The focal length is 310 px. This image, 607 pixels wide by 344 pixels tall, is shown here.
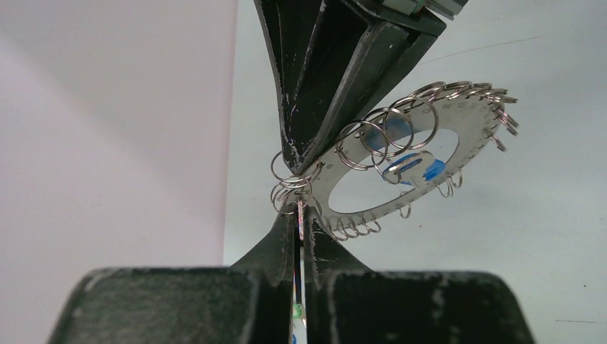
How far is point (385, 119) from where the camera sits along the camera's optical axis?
14.1 cm

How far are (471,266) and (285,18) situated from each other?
31.6 cm

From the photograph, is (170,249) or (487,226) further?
(170,249)

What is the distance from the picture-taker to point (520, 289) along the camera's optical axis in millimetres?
292

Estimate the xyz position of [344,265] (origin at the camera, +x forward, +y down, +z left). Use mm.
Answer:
(79, 24, -10)

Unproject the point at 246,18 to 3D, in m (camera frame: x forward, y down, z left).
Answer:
(0.696, -0.348, 0.134)

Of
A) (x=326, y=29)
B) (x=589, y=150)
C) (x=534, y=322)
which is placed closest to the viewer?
(x=326, y=29)

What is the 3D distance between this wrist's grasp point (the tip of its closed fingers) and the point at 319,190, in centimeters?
1.5

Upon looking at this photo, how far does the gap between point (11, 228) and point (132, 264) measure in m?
0.201

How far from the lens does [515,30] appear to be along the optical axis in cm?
30.3

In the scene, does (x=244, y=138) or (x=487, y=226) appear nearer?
(x=487, y=226)

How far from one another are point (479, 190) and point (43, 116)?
0.668m

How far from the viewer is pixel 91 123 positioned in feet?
1.844

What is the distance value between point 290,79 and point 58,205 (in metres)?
0.596

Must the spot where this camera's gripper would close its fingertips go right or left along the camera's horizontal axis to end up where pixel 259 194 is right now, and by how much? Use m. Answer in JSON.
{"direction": "left", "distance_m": 0.093}

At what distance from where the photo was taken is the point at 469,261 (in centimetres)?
32.7

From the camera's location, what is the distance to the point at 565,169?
27.0cm

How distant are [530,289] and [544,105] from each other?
17.2cm

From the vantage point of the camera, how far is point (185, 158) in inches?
26.74

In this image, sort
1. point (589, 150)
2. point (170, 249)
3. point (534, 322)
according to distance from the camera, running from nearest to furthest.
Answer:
point (589, 150) < point (534, 322) < point (170, 249)

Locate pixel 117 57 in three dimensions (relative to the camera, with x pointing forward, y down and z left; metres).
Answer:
(0.582, -0.219, 0.360)

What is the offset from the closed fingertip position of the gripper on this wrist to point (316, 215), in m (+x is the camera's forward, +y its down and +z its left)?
(-0.023, -0.001, -0.006)

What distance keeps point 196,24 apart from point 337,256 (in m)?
0.734

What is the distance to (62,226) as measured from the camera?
54.3cm

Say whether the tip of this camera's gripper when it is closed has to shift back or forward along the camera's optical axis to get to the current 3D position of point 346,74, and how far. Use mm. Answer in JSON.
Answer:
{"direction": "back", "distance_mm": 42}

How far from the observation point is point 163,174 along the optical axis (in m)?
0.651

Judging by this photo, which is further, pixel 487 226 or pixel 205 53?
pixel 205 53
